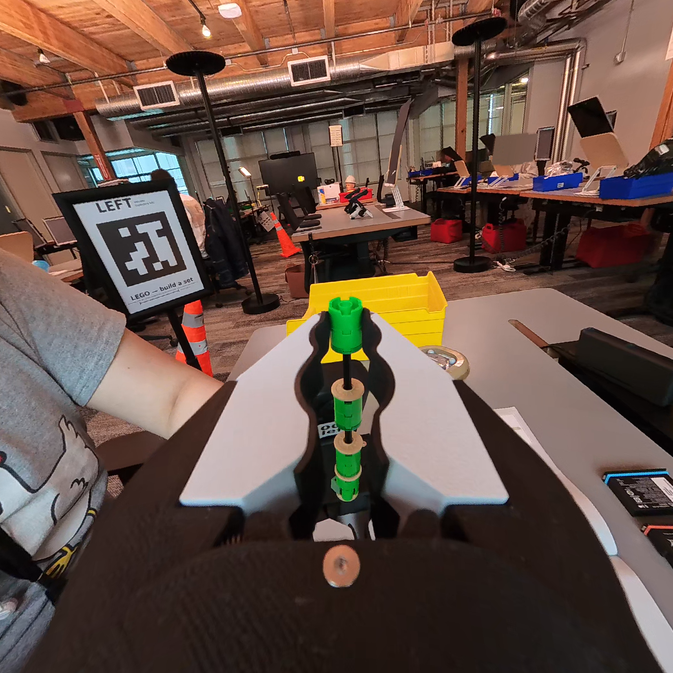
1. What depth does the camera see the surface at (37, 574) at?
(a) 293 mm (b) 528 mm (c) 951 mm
(a) 293 mm
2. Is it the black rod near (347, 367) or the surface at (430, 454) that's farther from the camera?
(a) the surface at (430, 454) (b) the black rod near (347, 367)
(b) the black rod near (347, 367)
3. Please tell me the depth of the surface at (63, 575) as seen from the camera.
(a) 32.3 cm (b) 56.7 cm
(a) 32.3 cm
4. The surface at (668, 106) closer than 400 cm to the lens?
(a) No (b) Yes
(b) Yes
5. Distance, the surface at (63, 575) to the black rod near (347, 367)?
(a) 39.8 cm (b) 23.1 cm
(a) 39.8 cm
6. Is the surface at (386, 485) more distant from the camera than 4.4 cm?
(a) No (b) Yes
(b) Yes
